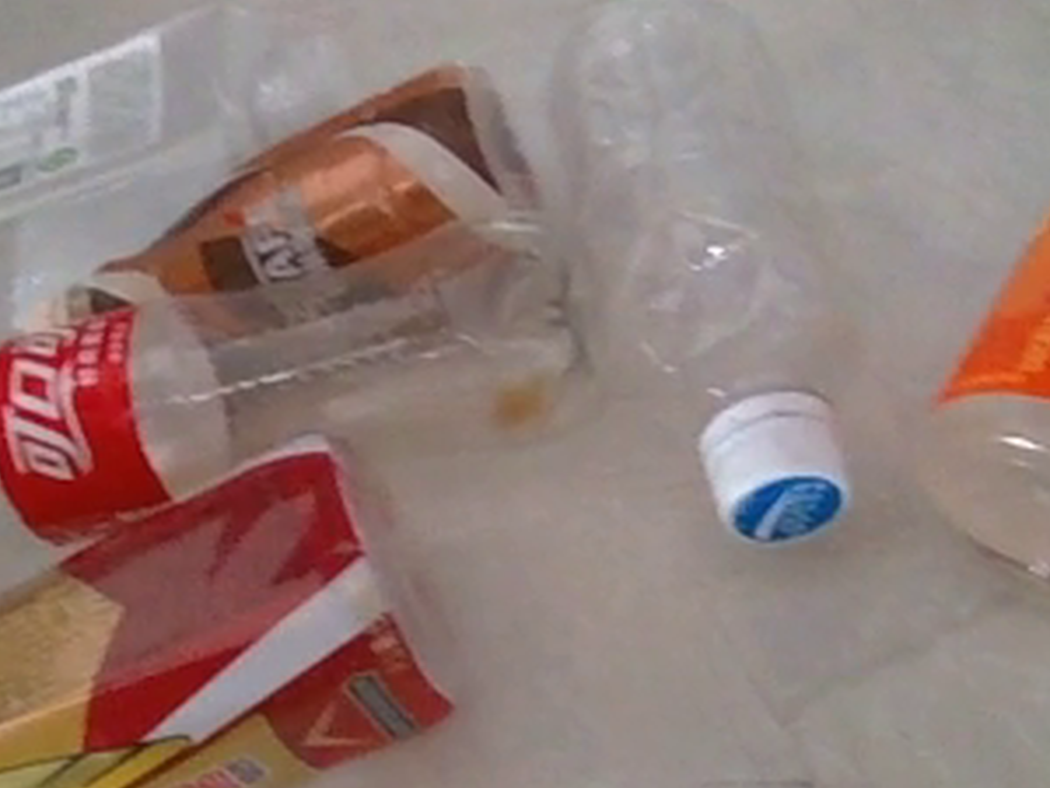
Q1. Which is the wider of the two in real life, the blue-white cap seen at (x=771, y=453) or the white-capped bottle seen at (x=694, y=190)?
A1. white-capped bottle

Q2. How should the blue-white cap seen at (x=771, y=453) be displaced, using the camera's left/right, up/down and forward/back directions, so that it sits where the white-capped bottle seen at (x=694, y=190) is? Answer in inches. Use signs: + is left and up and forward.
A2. 0.4, 2.6, 1.3

